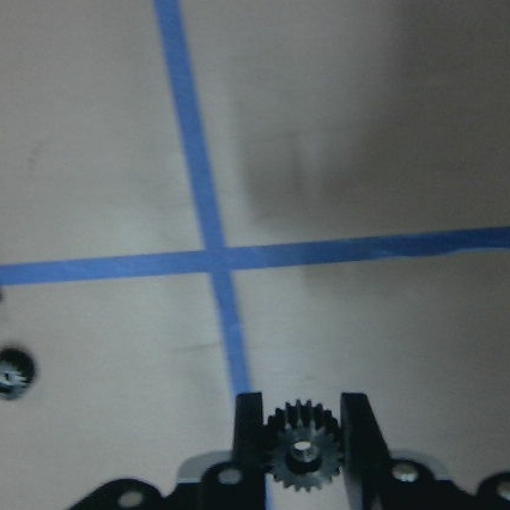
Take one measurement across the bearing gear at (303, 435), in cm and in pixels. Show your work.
Real size ≈ 2.3 cm
Edge pixels: (301, 402), (307, 489)
Size in the image = √((307 − 301)² + (489 − 402)²) = 87 px
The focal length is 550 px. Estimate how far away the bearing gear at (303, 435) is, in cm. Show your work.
Depth = focal length × real size ÷ size in the image = 550 × 2.3 ÷ 87 = 14.5 cm
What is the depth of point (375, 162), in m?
0.218
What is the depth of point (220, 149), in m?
0.223
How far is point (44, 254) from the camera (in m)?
0.244
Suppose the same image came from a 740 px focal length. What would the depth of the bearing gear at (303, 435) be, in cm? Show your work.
Depth = focal length × real size ÷ size in the image = 740 × 2.3 ÷ 87 = 19.6 cm
